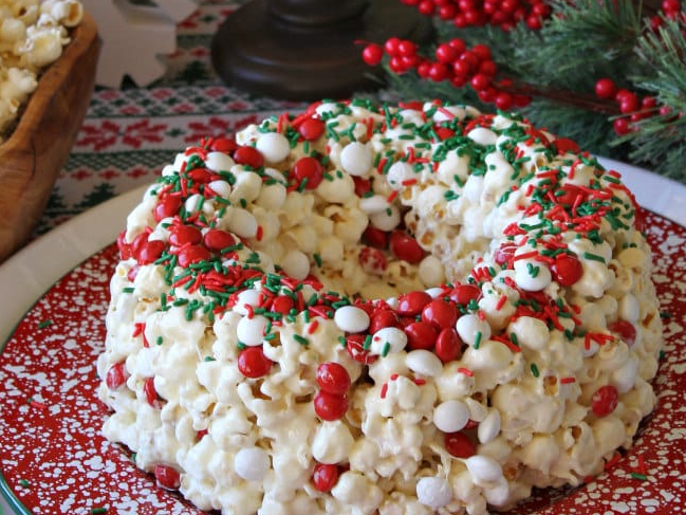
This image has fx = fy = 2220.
<question>How far does the camera sit from the popcorn cake wreath at [381, 323]?</question>
<answer>37 inches.</answer>
<question>what is distance between the spot at [553, 446] and the popcorn cake wreath at [381, 323]</question>
<answer>4 inches.</answer>
<question>Please estimate how far the spot at [439, 186] lies from the spot at [522, 488].</question>
<answer>6 inches.</answer>
